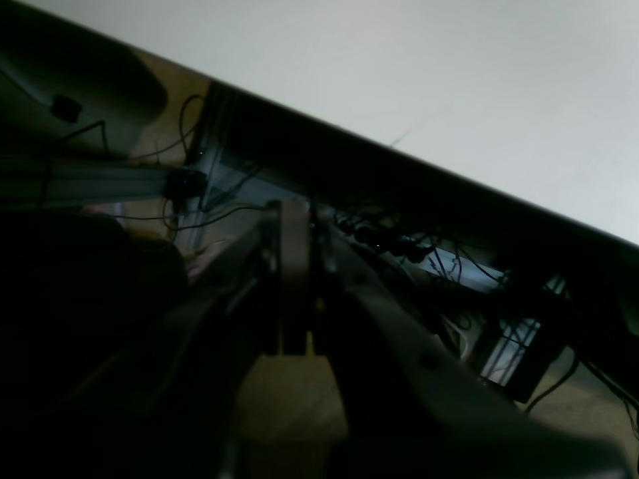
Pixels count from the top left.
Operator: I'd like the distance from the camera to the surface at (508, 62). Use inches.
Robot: 5.8
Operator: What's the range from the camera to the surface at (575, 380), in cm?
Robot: 88.7
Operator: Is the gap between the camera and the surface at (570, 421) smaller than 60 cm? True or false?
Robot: False.
